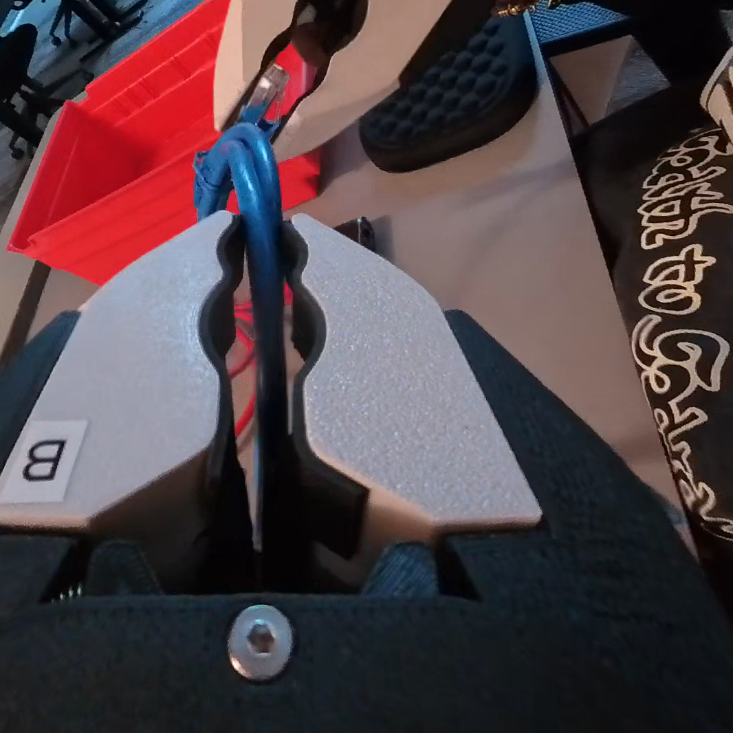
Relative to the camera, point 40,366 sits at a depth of 7.8 centimetres.
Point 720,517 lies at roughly 24.3 centimetres from the camera.
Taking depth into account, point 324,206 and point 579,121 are 19.0 centimetres apart.
